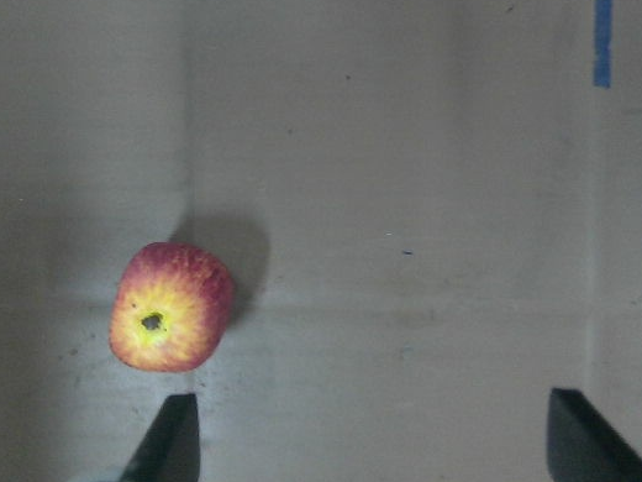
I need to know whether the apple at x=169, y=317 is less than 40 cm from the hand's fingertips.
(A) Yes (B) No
(A)
